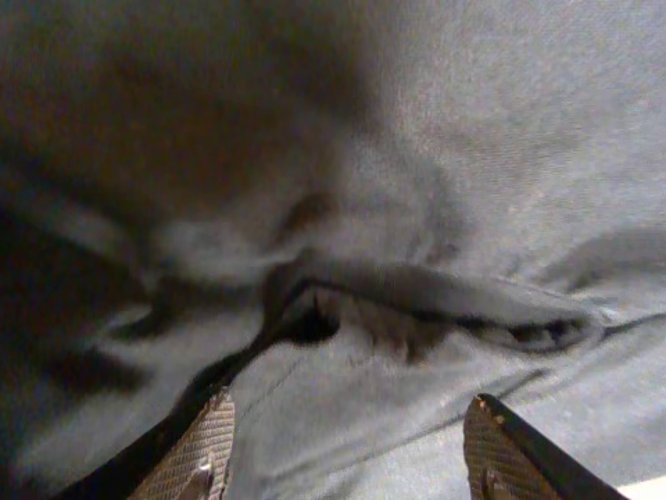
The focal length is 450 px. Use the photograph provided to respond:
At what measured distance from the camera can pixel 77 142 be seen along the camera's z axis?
102 millimetres

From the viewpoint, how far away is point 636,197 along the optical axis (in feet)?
0.419

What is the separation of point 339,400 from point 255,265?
5.3 centimetres

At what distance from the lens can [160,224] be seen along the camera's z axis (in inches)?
4.41

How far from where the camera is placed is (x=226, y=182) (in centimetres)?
10.9

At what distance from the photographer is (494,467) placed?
0.255 feet

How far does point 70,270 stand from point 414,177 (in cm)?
9.1

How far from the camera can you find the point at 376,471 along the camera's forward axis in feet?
0.578

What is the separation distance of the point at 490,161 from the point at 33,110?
0.108 m

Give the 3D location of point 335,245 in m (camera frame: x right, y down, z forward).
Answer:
(0.001, -0.001, 0.124)

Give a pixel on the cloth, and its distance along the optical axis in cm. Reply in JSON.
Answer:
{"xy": [573, 165], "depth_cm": 12.2}

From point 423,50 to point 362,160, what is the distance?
29mm

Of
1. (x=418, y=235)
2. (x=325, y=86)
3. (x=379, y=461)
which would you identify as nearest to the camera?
(x=325, y=86)

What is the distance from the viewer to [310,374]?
137mm

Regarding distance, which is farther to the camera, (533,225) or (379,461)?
(379,461)

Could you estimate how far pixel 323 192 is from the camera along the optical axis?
0.116 m

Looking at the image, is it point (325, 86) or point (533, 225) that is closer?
point (325, 86)

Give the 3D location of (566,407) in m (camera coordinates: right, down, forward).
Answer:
(0.092, 0.062, 0.173)
